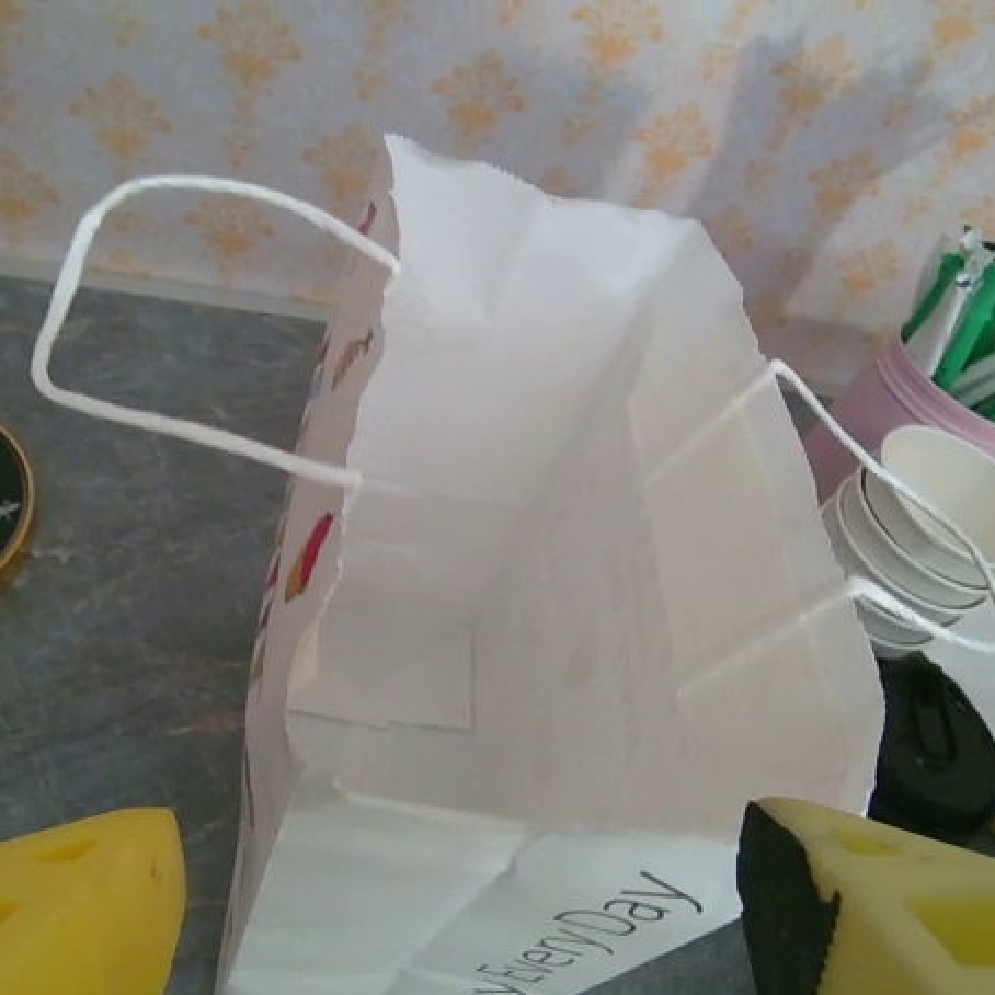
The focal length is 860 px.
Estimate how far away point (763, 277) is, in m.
0.688
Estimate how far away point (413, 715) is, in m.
0.437
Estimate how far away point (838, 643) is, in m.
0.197
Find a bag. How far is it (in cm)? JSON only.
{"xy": [559, 634], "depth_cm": 35.0}
